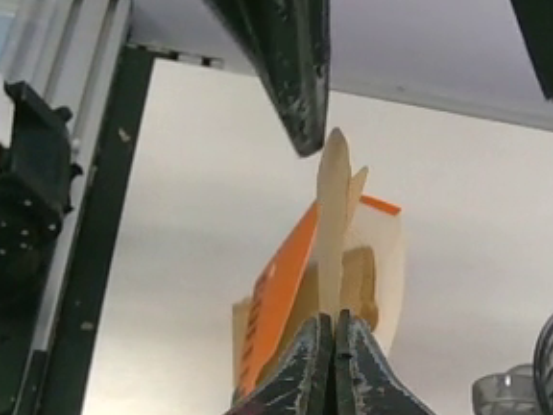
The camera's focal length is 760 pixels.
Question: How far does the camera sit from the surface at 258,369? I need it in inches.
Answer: 18.2 inches.

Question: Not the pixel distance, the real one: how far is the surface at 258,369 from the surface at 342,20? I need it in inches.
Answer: 15.3 inches.

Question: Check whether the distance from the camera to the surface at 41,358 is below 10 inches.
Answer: No.

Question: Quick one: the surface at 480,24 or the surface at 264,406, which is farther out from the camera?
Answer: The surface at 480,24.

